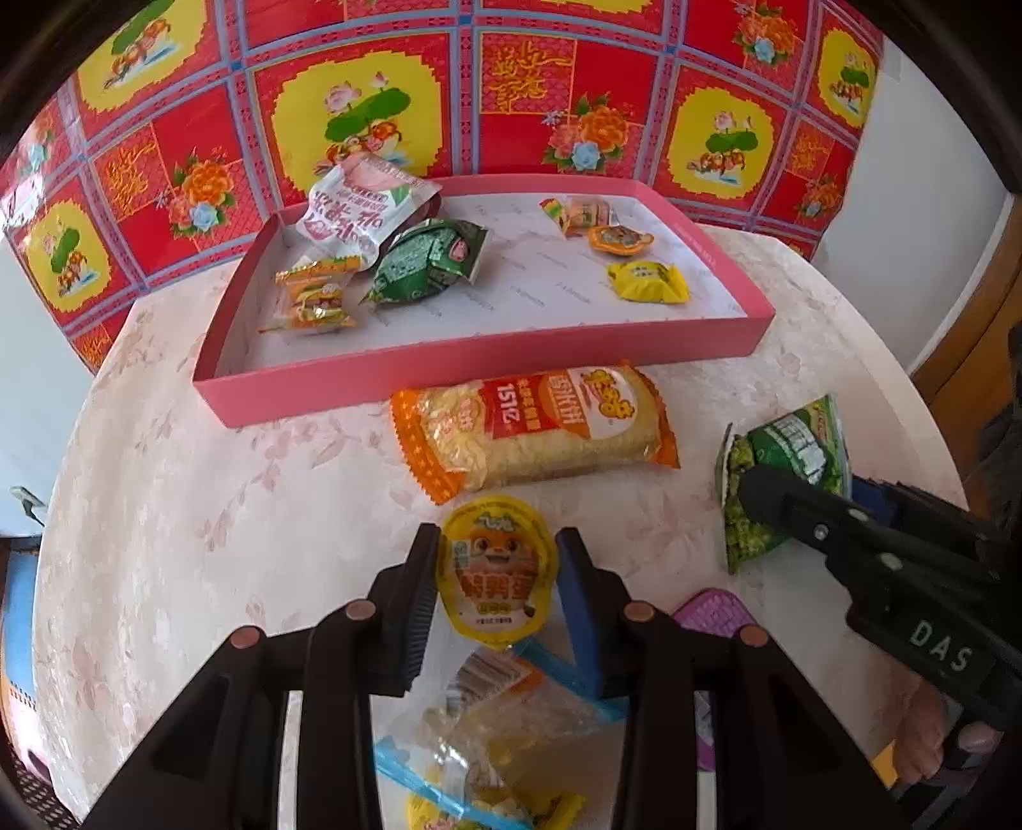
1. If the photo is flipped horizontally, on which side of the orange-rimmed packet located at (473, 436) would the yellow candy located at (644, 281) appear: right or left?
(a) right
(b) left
(b)
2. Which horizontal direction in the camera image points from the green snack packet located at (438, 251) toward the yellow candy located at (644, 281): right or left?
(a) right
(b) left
(a)
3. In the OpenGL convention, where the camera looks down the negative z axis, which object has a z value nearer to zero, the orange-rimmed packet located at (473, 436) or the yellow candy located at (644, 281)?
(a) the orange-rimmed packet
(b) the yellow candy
(a)
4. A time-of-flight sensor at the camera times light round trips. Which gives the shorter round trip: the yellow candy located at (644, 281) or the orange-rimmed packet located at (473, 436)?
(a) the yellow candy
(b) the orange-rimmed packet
(b)
